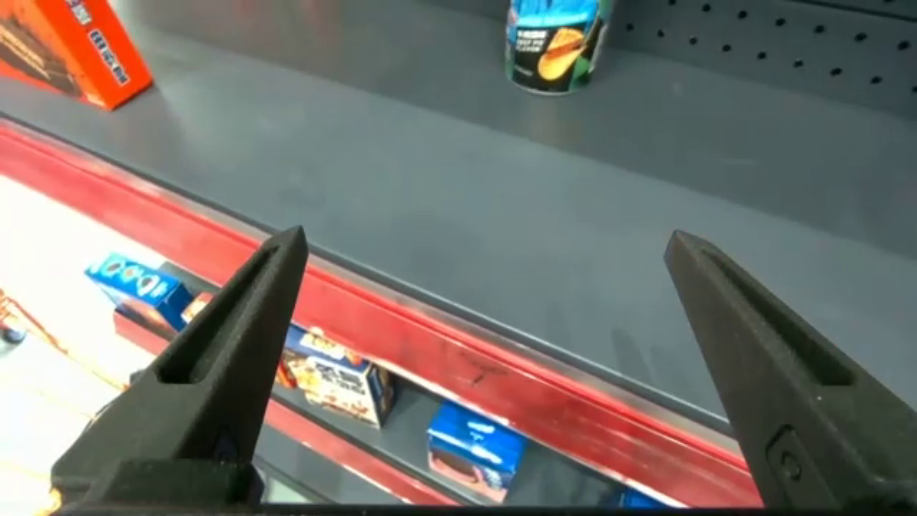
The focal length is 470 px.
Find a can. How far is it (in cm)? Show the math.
Pixel: (555, 27)
Opposite edges: (506, 47), (601, 47)
Size in the image = 601 - 506 = 95 px
Physical size: about 7.0 cm
Distance = focal length * physical size / size in the image = 470 * 7.0 / 95 = 34.6 cm
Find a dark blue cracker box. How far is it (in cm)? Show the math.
Pixel: (476, 449)
Opposite edges: (428, 430), (515, 471)
Size in the image = sqrt((515 - 428)^2 + (471 - 430)^2) = 96 px
Physical size: about 8.7 cm
Distance = focal length * physical size / size in the image = 470 * 8.7 / 96 = 42.6 cm
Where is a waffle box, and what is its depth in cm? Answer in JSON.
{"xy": [148, 294], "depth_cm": 62.4}
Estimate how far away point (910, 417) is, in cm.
7.0
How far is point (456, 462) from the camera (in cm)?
45.4
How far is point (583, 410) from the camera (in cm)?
21.8
